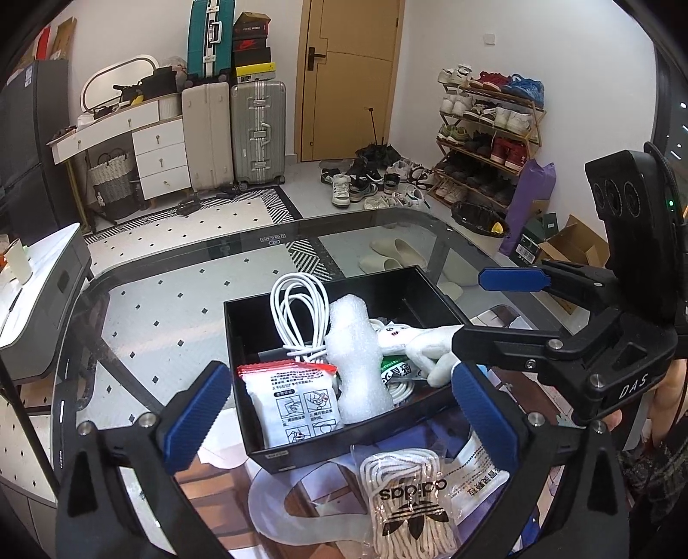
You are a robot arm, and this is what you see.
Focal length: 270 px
[request] Is the box at (300, 447) nearer to the point the photo was taken from than the plush toy at (426, 343)? (Y/N)
[reply] Y
[request] dist the box at (300, 447) to the wipes packet at (292, 399) (mm)? Answer in a sentence.
[reply] The vector from the box at (300, 447) to the wipes packet at (292, 399) has a length of 29 mm.
[request] Could you estimate how far the wipes packet at (292, 399) is from the camera (mm)? Answer in a sentence.
[reply] The camera sees the wipes packet at (292, 399) at a depth of 141 mm.
[request] I want the one farther from the camera, point (220, 267) or point (253, 346). Answer in a sentence.
[reply] Of point (220, 267) and point (253, 346), the camera is farther from point (220, 267).
[request] Tell me which of point (366, 170) and point (541, 179) is more distant from the lens. Answer in a sentence.
[reply] Of point (366, 170) and point (541, 179), the one sitting further away is point (366, 170).
[request] Straight-line distance, point (366, 170) to the plush toy at (426, 343) (mm)? Answer in a sentence.
[reply] The estimated distance from the plush toy at (426, 343) to point (366, 170) is 1825 mm.
[request] Please report the distance between the lens and point (161, 158). Use mm. Answer in a sentence.
[reply] Along the camera's viewing axis, point (161, 158) is 1197 mm out.
